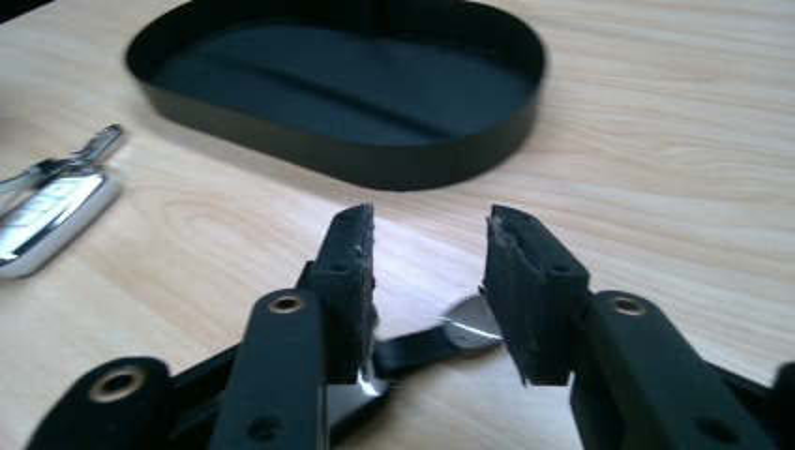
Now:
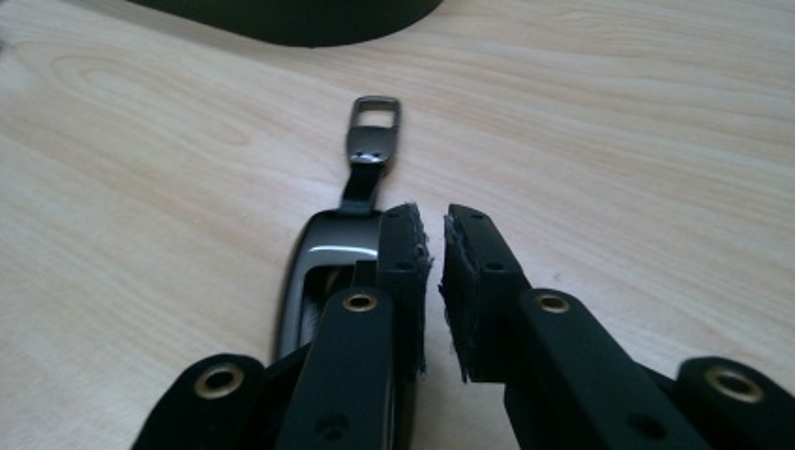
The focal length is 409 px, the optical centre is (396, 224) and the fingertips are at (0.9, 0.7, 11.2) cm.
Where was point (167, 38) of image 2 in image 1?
[264, 181]
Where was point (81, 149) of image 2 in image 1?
[185, 306]
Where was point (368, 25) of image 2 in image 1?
[456, 166]
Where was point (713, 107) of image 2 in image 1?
out of view
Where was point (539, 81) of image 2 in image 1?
[648, 233]
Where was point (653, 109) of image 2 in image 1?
[788, 269]
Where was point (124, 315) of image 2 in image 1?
out of view
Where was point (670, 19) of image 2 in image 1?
[786, 154]
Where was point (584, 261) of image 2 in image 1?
out of view
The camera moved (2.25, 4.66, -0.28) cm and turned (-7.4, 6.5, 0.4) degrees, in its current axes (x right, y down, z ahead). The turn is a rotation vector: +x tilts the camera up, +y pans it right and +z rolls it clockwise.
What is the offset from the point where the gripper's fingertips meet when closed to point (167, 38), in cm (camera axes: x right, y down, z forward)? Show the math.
In image 1: (264, 181)
Lens distortion: small
With the camera's turn undone = (264, 181) rotated by (7.4, -6.5, -0.4) degrees = (206, 124)
Shift in y = 124 - 38 = 86 px
Pixels from centre = 124 - 224 = -100 px
Depth = (focal length * move down - pixels from centre * move ahead) / shift = (409 * 4.66 - (-100) * (-0.28)) / 86 = (1905.94 - 28) / 86 = 1877.94 / 86 = 21.8 cm
Right of the camera ≈ -12.3 cm
Down from the camera ≈ -10.1 cm
Offset = (right, down, depth) - fingertips = (-12.3, -10.1, 21.8) - (0.9, 0.7, 11.2) = (-13.2, -10.8, 10.6) cm
Between the fingers? no
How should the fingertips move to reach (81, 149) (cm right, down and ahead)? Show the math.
In image 1: (185, 306)
Lens distortion: small
With the camera's turn undone = (185, 306) rotated by (7.4, -6.5, -0.4) degrees = (127, 257)
Shift in y = 257 - 149 = 108 px
Pixels from centre = 257 - 224 = 33 px
Depth = (focal length * move down - pixels from centre * move ahead) / shift = (409 * 4.66 - 33 * (-0.28)) / 108 = (1905.94 - (-9.24)) / 108 = 1915.18 / 108 = 17.7 cm
Right of the camera ≈ -13.8 cm
Down from the camera ≈ -3.3 cm
Offset = (right, down, depth) - fingertips = (-13.8, -3.3, 17.7) - (0.9, 0.7, 11.2) = (-14.7, -4.0, 6.5) cm
Between the fingers? no
